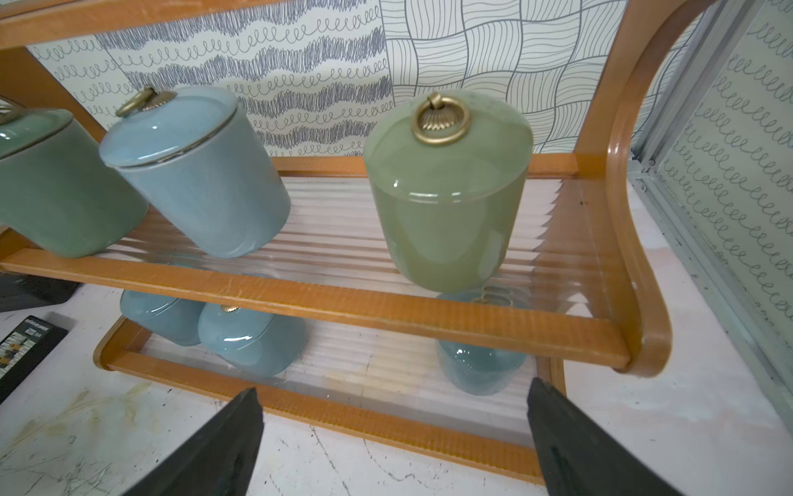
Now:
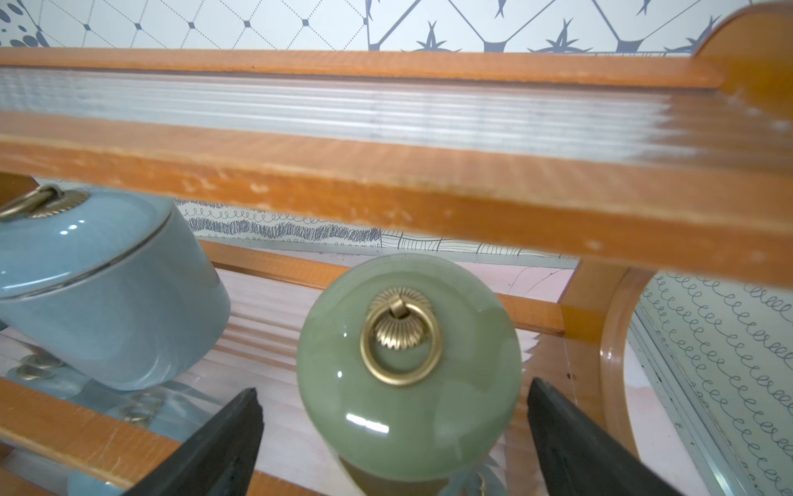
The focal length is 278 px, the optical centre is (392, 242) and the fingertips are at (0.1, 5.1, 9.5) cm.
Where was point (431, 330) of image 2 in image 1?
[461, 110]
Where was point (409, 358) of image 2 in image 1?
[447, 131]
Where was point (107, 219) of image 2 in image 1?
[192, 111]
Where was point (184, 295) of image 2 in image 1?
[255, 179]
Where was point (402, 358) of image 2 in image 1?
[441, 132]
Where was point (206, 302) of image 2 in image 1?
[271, 190]
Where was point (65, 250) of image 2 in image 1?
[169, 131]
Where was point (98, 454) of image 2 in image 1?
[225, 290]
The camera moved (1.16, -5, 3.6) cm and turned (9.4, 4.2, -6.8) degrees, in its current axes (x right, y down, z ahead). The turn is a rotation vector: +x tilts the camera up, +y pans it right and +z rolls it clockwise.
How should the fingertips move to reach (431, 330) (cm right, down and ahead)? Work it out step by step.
Match in image 1: (461, 110)
Lens distortion: small, but non-square pixels can throw off triangulation
Depth ≈ 8.0 cm
Right of the camera = (x - centre x) × depth / focal length = (431 - 392) × 8.0 / 278 = 1.1 cm
Down from the camera = (y - centre y) × depth / focal length = (330 - 242) × 8.0 / 278 = 2.5 cm
Offset = (right, down, depth) - fingertips = (1.1, 2.5, 8.0) - (0.1, 5.1, 9.5) = (1.0, -2.6, -1.5) cm
Between the fingers? no
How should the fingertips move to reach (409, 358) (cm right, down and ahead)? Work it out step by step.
Match in image 1: (447, 131)
Lens distortion: small, but non-square pixels can throw off triangulation
Depth ≈ 7.7 cm
Right of the camera ≈ 0.5 cm
Down from the camera ≈ 3.0 cm
Offset = (right, down, depth) - fingertips = (0.5, 3.0, 7.7) - (0.1, 5.1, 9.5) = (0.4, -2.1, -1.8) cm
Between the fingers? no
